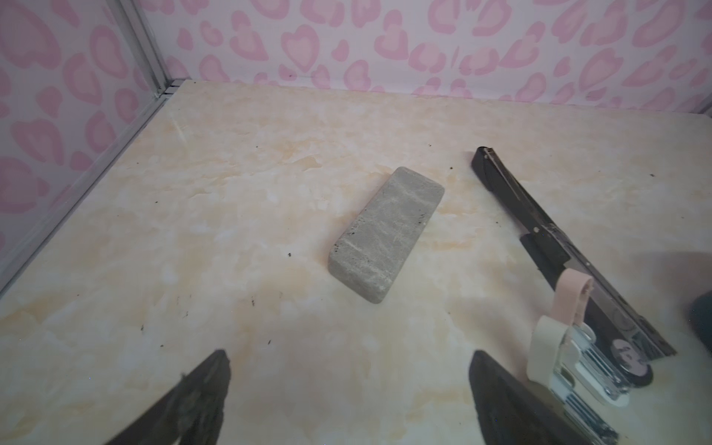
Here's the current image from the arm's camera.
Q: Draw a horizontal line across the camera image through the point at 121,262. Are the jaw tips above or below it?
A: Below
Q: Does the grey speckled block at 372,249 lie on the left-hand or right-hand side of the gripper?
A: Right
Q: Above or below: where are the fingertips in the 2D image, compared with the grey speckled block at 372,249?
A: Below
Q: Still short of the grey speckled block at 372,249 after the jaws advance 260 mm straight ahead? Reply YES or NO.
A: NO
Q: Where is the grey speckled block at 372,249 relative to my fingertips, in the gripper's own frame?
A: 27 mm right, 45 mm down, 146 mm forward
